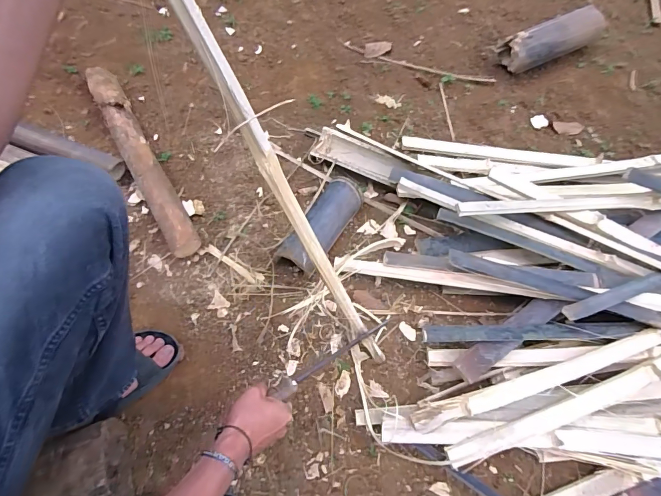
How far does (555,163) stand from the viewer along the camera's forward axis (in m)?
0.999

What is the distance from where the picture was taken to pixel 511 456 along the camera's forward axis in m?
0.717

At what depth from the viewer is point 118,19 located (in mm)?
1120

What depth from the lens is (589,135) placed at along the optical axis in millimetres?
1098

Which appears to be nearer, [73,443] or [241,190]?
[73,443]

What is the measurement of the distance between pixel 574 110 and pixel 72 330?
52.11 inches

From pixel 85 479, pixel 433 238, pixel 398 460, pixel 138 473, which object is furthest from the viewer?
pixel 433 238

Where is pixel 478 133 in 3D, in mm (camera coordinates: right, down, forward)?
(399, -311, 1057)

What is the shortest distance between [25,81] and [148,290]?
1.821 ft

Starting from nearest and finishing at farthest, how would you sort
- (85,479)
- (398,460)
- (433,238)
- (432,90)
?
(85,479) → (398,460) → (433,238) → (432,90)

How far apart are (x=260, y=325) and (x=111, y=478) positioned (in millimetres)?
337

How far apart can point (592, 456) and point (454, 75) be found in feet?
3.265

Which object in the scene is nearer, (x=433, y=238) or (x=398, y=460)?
(x=398, y=460)

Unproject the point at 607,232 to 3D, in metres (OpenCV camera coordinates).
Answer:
(0.565, -0.031, 0.811)

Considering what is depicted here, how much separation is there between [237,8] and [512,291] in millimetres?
1162

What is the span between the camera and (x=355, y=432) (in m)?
0.706

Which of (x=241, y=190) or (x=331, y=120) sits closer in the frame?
(x=241, y=190)

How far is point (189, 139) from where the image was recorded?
3.139 ft

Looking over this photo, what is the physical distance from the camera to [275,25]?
116.8cm

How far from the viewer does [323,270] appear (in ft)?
1.742

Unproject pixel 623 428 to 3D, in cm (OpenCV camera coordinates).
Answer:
(52.1, 32.3, 70.8)

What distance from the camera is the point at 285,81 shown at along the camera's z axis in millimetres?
1086

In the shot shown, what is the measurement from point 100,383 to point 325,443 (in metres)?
0.391
